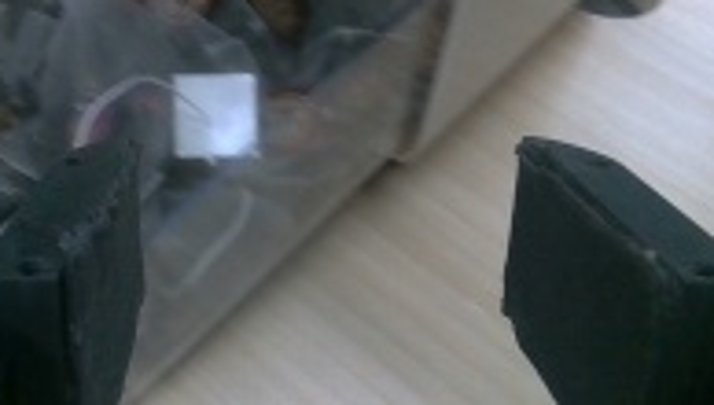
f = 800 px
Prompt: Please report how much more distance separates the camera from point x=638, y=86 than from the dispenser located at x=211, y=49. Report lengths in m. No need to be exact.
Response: Estimated 0.10 meters.

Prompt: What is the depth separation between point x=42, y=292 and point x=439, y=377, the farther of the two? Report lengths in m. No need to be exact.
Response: Roughly 0.15 meters farther from the camera.

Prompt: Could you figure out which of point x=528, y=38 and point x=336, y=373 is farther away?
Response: Point x=528, y=38, I'd say.

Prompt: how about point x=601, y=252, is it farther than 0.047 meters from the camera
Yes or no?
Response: Yes.

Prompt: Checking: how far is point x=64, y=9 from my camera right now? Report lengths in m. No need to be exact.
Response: Its depth is about 0.21 meters.

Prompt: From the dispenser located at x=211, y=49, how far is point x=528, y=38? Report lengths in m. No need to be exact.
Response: Estimated: 0.11 meters.

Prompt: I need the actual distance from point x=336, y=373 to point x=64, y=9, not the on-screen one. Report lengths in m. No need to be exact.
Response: About 0.12 meters.

